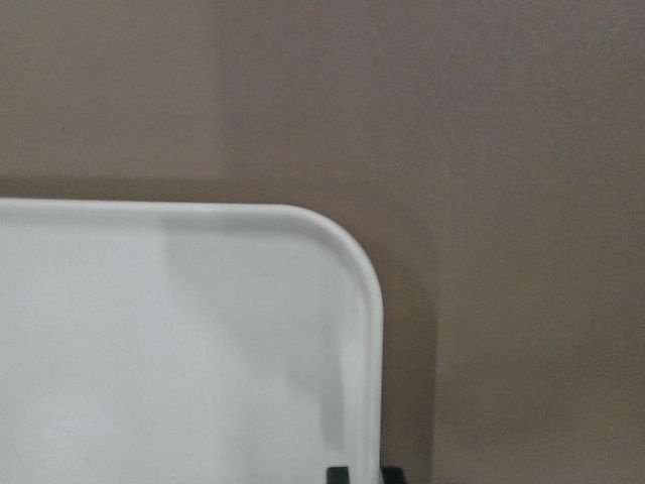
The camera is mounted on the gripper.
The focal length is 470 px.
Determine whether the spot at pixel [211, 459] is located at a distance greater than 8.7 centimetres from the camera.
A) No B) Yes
B
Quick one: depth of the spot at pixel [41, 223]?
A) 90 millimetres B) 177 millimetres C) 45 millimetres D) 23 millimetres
B
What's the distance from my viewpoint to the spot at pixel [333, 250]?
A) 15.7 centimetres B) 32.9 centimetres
A
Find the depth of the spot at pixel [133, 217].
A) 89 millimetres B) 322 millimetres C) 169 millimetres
C
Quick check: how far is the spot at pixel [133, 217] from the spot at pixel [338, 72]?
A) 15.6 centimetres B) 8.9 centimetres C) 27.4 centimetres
B
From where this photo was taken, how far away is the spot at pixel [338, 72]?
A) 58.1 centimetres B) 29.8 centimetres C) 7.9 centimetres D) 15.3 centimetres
D
